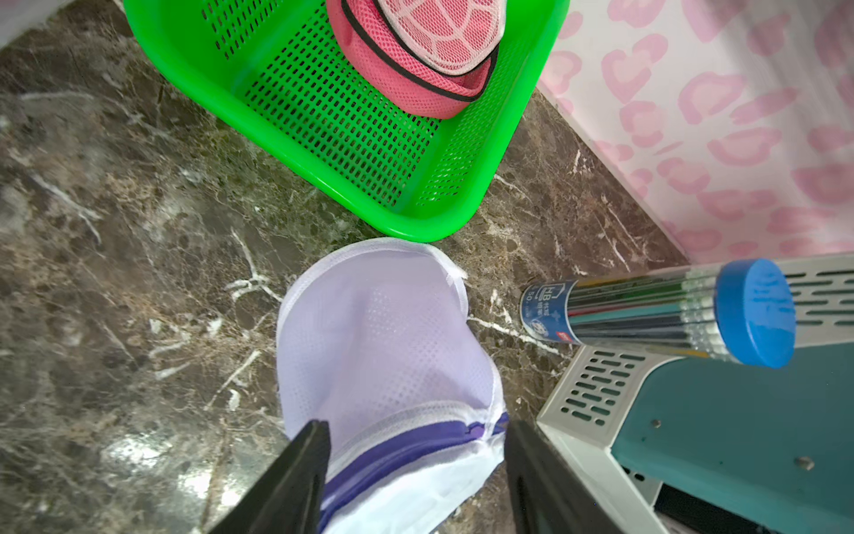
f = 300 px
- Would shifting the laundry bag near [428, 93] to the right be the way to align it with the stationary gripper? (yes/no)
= no
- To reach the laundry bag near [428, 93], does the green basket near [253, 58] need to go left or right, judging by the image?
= right
